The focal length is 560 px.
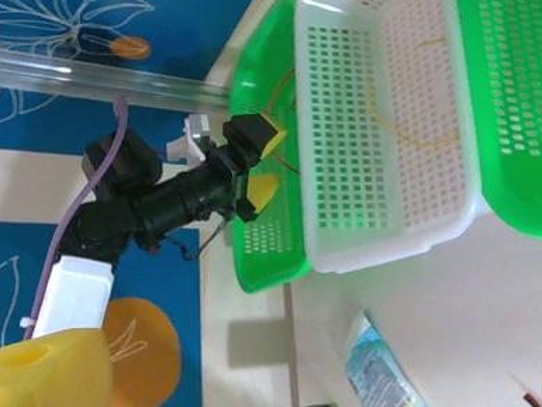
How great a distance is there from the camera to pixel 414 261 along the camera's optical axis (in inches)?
23.19

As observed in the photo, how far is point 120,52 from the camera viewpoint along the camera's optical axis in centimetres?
86.1

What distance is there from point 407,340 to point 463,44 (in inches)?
13.17

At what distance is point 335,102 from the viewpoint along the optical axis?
24.76 inches

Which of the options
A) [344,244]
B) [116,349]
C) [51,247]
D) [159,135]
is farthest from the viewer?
[159,135]

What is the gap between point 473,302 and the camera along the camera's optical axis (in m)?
0.505

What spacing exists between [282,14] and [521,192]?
0.491 m

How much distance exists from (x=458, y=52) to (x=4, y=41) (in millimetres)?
691

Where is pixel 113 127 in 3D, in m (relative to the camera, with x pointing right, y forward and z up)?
(-0.252, 0.908, 0.123)

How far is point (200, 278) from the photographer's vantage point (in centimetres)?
89.0

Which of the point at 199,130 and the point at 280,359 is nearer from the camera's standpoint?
the point at 199,130

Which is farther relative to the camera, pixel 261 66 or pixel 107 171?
pixel 261 66

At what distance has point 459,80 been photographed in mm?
383

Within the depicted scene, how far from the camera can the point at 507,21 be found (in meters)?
0.397

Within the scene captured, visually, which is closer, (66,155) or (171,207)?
(171,207)

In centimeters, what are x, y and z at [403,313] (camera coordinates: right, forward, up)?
(14.5, 60.4, -11.9)

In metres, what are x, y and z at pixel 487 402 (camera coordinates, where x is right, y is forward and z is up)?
(0.191, 0.485, -0.175)

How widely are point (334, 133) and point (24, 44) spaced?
50.7cm

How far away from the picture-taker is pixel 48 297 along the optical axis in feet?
1.725

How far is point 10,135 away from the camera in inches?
33.25

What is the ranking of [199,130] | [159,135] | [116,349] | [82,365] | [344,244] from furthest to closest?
[159,135], [116,349], [199,130], [344,244], [82,365]

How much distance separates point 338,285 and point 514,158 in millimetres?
404

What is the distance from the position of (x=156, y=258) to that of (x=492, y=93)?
2.020ft
